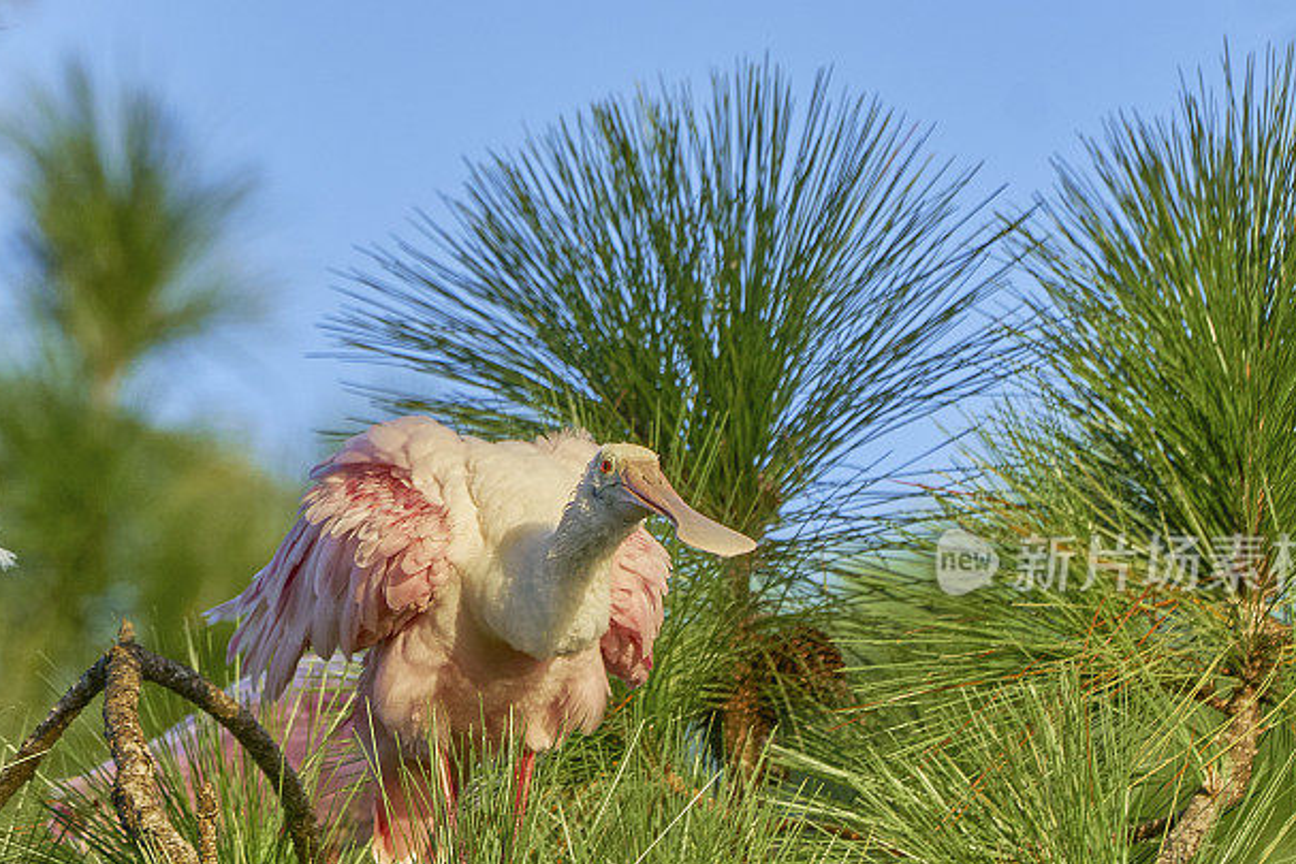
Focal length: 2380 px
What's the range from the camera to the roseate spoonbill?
2.3 m

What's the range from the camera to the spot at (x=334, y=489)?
2.3 m

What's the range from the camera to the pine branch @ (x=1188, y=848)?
1.8 m

